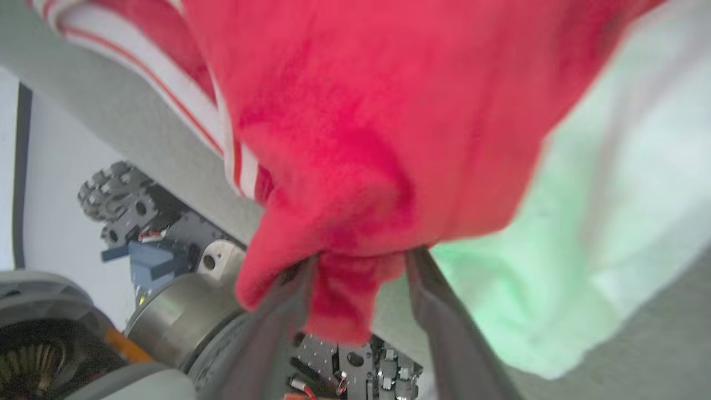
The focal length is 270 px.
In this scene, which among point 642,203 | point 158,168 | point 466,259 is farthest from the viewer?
point 158,168

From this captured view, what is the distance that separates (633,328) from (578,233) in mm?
48

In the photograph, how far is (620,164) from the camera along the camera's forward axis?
94 millimetres

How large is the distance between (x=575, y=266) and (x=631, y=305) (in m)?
0.026

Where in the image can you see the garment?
(344, 111)

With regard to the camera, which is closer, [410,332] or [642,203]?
[642,203]

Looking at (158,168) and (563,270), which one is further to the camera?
(158,168)

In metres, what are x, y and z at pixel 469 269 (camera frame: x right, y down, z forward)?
(0.056, 0.034, 0.132)

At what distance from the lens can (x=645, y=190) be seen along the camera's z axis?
94 mm

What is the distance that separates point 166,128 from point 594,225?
22.7 cm

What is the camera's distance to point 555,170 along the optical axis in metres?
0.107

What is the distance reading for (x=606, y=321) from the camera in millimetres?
111

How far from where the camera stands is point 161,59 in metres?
0.150

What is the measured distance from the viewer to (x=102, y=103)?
0.186 metres

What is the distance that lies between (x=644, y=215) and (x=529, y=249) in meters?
0.040

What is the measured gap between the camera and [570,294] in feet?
0.375

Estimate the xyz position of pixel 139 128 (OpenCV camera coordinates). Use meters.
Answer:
(-0.143, -0.047, 0.178)

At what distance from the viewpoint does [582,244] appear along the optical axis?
108mm
